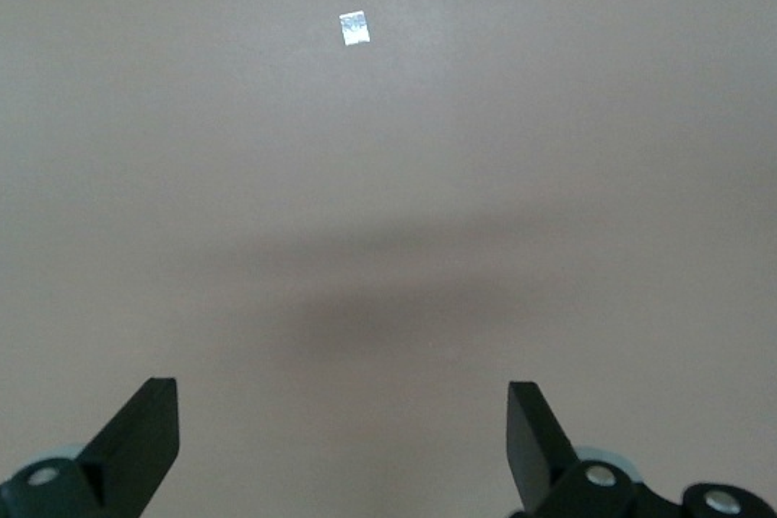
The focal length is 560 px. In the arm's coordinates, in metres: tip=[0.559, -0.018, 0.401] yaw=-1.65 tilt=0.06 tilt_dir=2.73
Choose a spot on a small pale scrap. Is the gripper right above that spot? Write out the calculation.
Small pale scrap: pixel (356, 29)
Spot straight below the gripper: (378, 183)
Offset right in the picture ~ -0.018 m
Offset up in the picture ~ 0.154 m
Picture right, in the arm's axes = (cos(yaw), sin(yaw)) = (cos(-1.65), sin(-1.65)) = (-0.079, -0.997)
Picture up, in the arm's axes = (-sin(yaw), cos(yaw)) = (0.997, -0.079)
Move = offset right * picture right + offset up * picture up = -0.018 * (-0.079, -0.997) + 0.154 * (0.997, -0.079) = (0.155, 0.006) m
New position = tip + move = (0.559, -0.018) + (0.155, 0.006) = (0.714, -0.012) m
Length of the move = sqrt(0.155**2 + 0.006**2) = 0.155 m
Lined up (within 0.02 m)? 0.155 >= 0.02, so no
